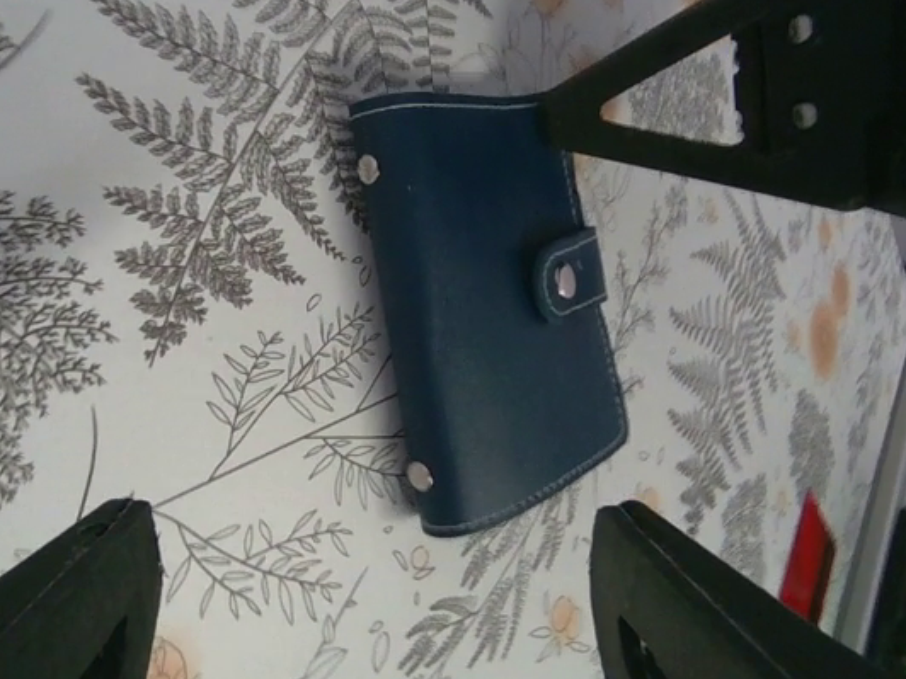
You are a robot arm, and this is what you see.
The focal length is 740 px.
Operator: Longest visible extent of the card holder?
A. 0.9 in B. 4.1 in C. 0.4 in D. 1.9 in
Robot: B. 4.1 in
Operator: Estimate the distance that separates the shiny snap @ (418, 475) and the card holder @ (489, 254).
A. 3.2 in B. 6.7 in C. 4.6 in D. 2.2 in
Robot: D. 2.2 in
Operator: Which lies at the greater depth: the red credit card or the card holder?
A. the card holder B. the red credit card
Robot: B. the red credit card
